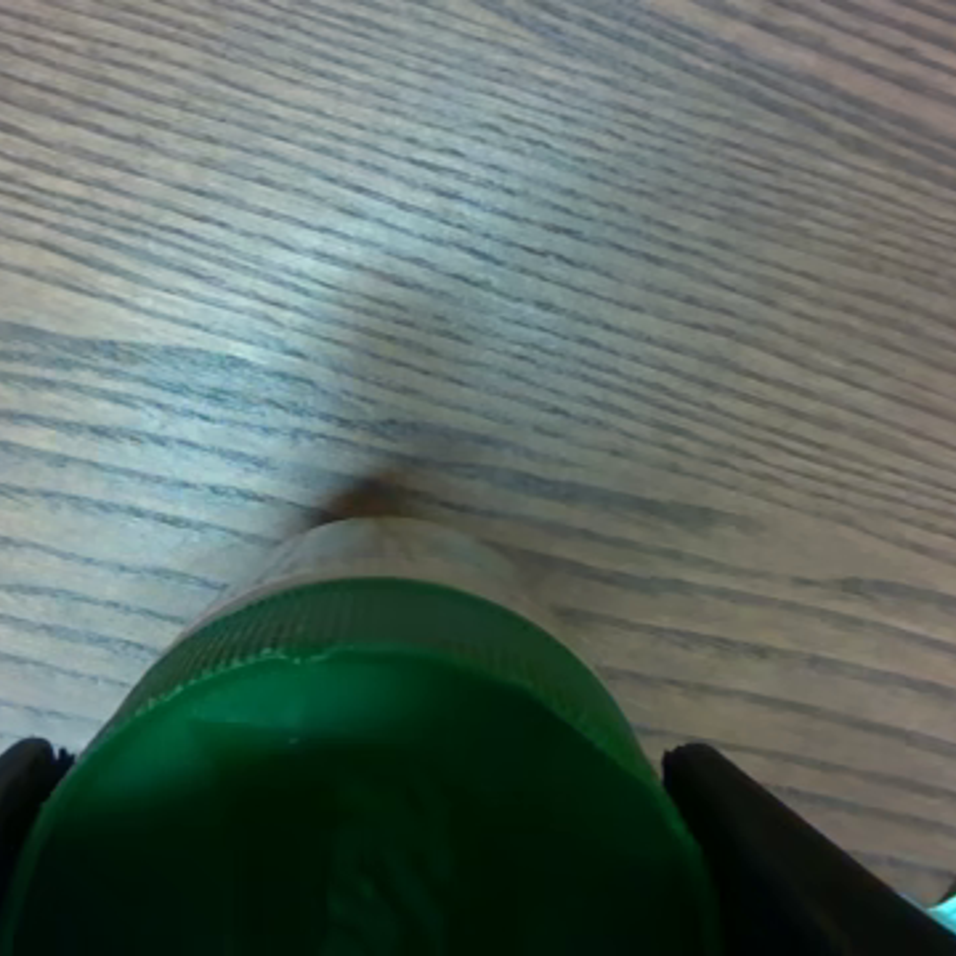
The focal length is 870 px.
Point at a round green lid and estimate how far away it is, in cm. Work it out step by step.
Position in the image: (362, 784)
Opposite edges: (74, 767), (648, 765)
Size in pixels = √((648 − 74)² + (767 − 765)²) = 574 px
Real size ≈ 4.6 cm
Depth = focal length × real size / size in pixels = 870 × 4.6 / 574 = 7.0 cm
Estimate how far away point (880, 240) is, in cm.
17.6
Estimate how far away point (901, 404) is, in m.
0.180
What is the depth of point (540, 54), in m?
0.172
